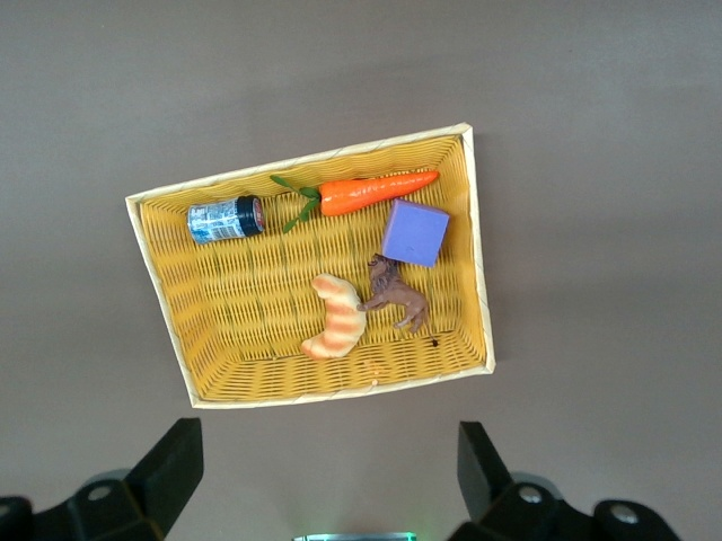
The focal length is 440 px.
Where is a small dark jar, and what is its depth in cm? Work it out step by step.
Location: (222, 218)
Endpoints: (189, 227), (262, 213)
Apparent size = √((262 - 189)² + (227 - 213)²) = 74 px
Physical size ≈ 8.5 cm
Distance from the camera = focal length × physical size / apparent size = 440 × 8.5 / 74 = 50.5 cm
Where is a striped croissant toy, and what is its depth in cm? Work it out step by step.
Location: (334, 316)
Endpoints: (329, 359), (343, 279)
Apparent size = √((343 - 329)² + (359 - 279)²) = 81 px
Physical size ≈ 10.6 cm
Distance from the camera = focal length × physical size / apparent size = 440 × 10.6 / 81 = 57.6 cm
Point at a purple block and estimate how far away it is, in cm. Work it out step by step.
Location: (413, 232)
Endpoints: (406, 262), (423, 205)
Apparent size = √((423 - 406)² + (262 - 205)²) = 59 px
Physical size ≈ 6.7 cm
Distance from the camera = focal length × physical size / apparent size = 440 × 6.7 / 59 = 50.0 cm
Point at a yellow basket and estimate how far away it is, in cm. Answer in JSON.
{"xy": [170, 294], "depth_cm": 53.5}
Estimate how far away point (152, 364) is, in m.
0.613
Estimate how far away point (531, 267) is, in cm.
55.4
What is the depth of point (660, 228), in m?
0.535
